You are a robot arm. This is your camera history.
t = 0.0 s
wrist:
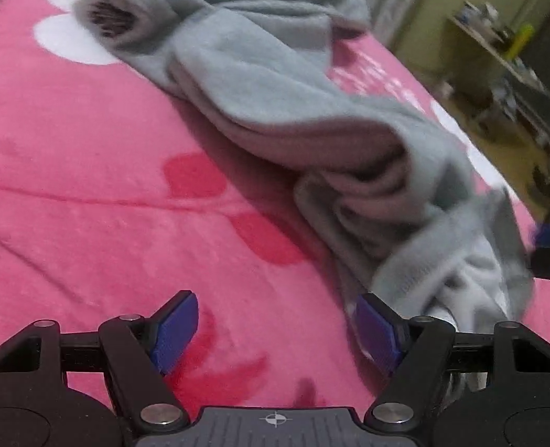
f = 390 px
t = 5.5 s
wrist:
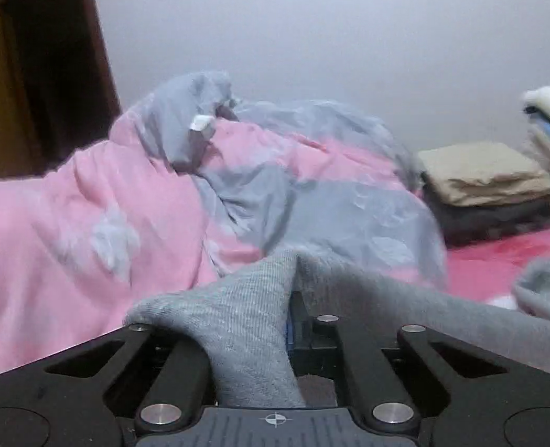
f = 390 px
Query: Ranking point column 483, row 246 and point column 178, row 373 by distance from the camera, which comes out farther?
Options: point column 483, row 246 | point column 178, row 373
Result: point column 483, row 246
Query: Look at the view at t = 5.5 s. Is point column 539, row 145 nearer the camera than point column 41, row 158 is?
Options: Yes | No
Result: Yes
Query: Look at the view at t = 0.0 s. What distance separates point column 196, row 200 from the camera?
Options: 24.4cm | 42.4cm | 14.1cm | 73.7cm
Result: 24.4cm
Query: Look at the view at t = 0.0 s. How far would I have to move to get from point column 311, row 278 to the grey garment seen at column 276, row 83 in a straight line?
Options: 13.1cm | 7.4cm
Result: 13.1cm
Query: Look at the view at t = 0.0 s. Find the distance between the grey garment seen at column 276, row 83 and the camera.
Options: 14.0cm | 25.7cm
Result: 25.7cm
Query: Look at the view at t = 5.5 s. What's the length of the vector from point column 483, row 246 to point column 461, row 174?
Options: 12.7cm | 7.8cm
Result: 12.7cm
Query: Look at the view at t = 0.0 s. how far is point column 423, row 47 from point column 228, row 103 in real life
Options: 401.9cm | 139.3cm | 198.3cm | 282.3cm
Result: 198.3cm
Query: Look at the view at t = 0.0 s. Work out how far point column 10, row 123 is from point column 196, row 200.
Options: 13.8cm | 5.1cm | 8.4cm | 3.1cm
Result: 13.8cm
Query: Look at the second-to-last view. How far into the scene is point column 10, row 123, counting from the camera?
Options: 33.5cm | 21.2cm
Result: 21.2cm
